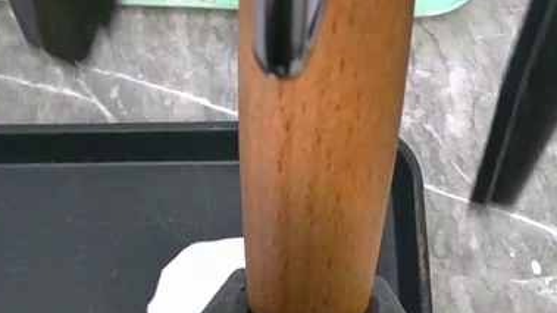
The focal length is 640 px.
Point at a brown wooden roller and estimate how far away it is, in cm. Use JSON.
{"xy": [321, 118], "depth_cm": 8.4}
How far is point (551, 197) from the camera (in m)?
0.384
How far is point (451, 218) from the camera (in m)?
0.378
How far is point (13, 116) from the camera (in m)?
0.386
